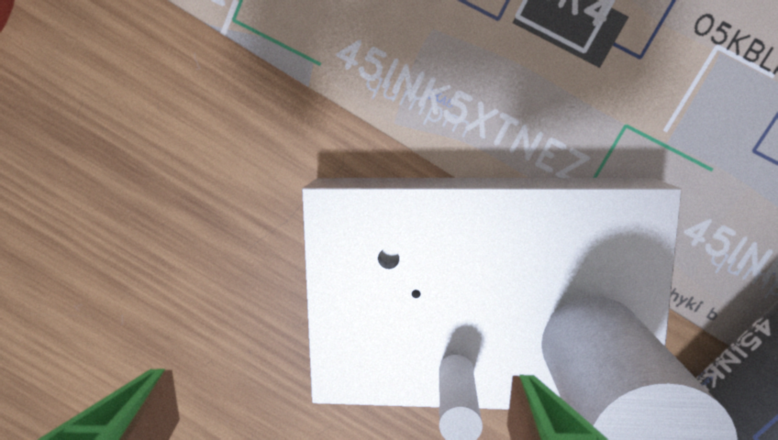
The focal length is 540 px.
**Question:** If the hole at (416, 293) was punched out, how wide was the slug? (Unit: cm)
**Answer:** 0.4

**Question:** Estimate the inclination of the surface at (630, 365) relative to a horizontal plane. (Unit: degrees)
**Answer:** 90

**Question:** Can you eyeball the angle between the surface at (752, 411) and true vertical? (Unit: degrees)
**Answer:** 39

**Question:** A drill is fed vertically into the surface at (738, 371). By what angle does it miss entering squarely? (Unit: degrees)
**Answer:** 81

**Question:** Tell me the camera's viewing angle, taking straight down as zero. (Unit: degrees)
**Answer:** 13

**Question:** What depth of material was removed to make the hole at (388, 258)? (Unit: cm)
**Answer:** 0.9

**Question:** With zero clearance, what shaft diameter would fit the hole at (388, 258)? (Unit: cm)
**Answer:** 0.9

